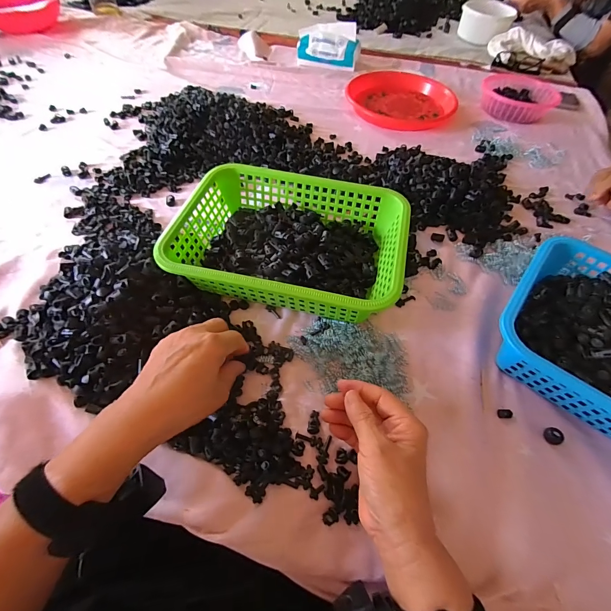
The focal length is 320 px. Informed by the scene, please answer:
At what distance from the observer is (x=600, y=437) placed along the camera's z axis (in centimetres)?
35.1

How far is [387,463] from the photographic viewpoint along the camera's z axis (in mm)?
253

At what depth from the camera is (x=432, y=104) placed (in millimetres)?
770

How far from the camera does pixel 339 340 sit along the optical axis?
0.398 metres

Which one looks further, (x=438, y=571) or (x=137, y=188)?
(x=137, y=188)

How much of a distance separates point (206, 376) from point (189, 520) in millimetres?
141

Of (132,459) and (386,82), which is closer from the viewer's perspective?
(132,459)

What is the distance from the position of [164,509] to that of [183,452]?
0.050m

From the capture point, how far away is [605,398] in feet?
1.010

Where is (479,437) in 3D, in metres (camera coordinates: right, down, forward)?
(0.185, 0.140, 0.343)

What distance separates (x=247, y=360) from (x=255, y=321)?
0.058 metres

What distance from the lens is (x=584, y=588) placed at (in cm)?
28.6

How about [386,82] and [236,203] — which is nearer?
[236,203]

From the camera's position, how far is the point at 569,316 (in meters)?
0.385

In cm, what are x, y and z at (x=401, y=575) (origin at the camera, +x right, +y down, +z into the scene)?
(7.1, 19.9, 23.8)

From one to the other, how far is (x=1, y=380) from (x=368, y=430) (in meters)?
0.393

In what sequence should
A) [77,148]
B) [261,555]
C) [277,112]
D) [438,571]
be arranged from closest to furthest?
[438,571], [261,555], [77,148], [277,112]

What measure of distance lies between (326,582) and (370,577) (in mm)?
40

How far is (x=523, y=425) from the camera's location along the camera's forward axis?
14.32 inches

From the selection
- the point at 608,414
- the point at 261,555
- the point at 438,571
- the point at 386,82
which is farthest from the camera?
the point at 386,82

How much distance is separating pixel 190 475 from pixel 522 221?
24.34 inches

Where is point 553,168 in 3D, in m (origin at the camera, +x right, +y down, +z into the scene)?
(0.508, -0.280, 0.661)

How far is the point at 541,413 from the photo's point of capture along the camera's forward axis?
0.368m
